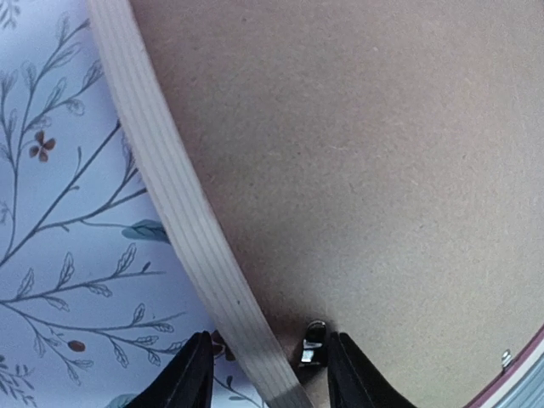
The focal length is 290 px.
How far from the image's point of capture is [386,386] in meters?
0.059

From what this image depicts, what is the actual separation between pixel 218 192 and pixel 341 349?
0.062 meters

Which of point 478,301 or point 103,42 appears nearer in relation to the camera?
point 103,42

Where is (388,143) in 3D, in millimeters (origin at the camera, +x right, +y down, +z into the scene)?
(43, -21, 98)

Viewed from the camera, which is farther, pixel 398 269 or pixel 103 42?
pixel 398 269

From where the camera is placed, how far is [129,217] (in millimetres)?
93

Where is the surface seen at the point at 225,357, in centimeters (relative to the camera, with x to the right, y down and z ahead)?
(-1.7, 6.1, 10.1)

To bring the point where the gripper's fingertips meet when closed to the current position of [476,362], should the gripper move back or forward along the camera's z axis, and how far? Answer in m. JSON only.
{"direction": "forward", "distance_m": 0.018}

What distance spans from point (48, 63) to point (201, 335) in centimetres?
11.9

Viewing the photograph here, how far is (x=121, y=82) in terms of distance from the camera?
0.251 feet

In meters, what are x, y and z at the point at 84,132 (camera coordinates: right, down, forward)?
(-0.067, -0.025, 0.088)

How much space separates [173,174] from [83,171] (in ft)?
0.132

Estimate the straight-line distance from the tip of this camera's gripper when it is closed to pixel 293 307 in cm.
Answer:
1.7

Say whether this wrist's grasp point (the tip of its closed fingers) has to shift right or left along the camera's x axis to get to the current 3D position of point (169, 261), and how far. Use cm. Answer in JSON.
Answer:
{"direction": "left", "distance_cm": 3.5}

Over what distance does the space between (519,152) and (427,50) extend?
0.076 meters

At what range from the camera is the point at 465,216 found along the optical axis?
0.106 m

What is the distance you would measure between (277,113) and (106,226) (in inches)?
2.79

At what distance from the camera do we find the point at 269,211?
0.303 ft

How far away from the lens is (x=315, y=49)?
0.302ft

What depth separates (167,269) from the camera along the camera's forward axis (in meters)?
0.096

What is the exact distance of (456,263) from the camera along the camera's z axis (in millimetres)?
106

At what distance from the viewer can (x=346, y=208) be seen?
0.096 meters

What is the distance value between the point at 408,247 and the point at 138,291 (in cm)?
10.2

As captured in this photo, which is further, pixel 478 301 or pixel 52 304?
pixel 478 301

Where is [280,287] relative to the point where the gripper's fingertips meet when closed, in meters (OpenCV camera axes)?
(0.003, -0.023, 0.000)
